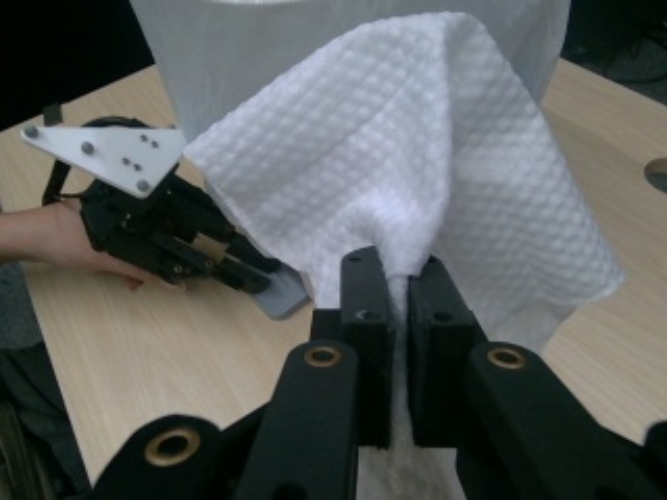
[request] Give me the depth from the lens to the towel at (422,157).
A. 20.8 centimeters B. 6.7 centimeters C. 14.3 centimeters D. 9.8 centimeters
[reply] D. 9.8 centimeters
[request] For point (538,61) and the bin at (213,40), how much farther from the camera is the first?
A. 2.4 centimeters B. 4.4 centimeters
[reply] B. 4.4 centimeters
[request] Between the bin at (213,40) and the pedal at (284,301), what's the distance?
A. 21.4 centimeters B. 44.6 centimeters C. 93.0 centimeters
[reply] A. 21.4 centimeters
